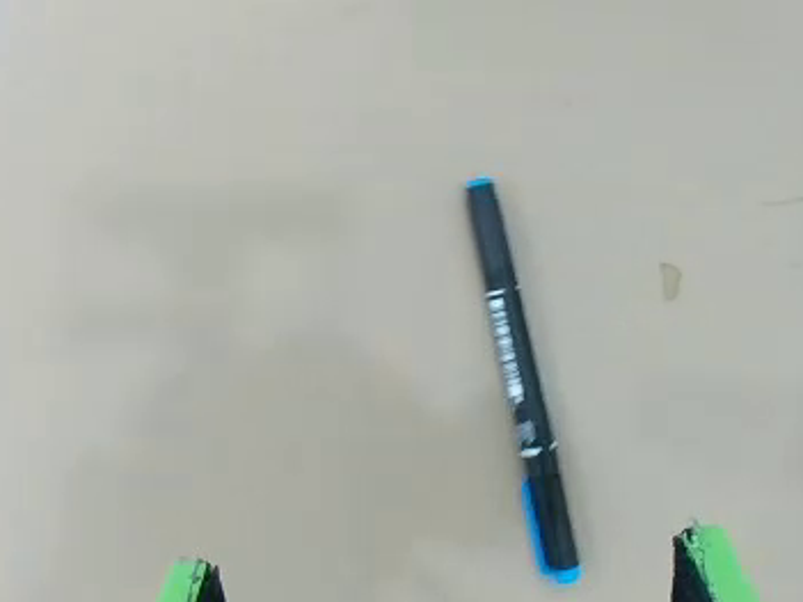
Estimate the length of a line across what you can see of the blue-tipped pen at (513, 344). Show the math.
Actual size: about 13.2 cm
Edges: (479, 179), (562, 582)
Apparent size = sqrt((562 - 479)^2 + (582 - 179)^2) = 411 px
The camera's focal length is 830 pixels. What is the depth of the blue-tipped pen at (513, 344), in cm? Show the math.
Distance from the camera = focal length * actual size / apparent size = 830 * 13.2 / 411 = 26.7 cm
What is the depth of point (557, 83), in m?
0.261
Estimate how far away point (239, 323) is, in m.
0.262
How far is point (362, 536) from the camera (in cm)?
26.5
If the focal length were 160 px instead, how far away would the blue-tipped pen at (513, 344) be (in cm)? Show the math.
Distance from the camera = focal length * actual size / apparent size = 160 * 13.2 / 411 = 5.1 cm
